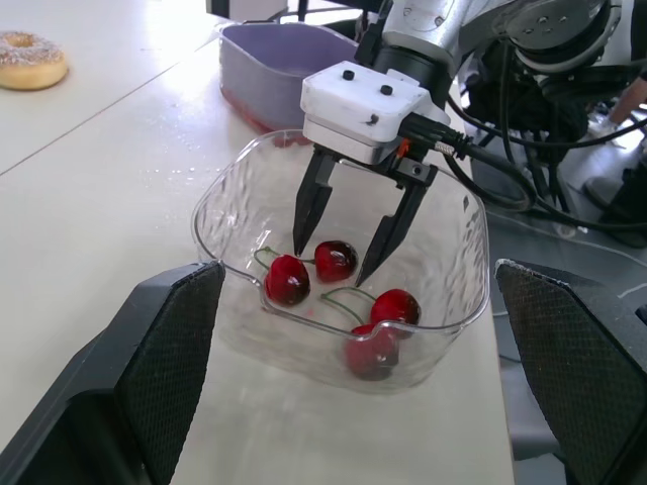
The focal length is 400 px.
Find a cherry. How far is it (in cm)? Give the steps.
Location: (336, 257)
Opposite edges: (314, 261), (357, 261)
Size in pixels = 357 - 314 = 43 px
True size: about 2.9 cm
Depth = focal length * true size / size in pixels = 400 * 2.9 / 43 = 27.0 cm
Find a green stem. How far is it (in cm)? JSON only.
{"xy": [325, 297], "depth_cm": 26.9}
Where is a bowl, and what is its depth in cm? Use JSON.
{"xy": [244, 214], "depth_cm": 30.0}
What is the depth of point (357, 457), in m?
0.197
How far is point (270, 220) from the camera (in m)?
0.310
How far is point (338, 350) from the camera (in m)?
0.203
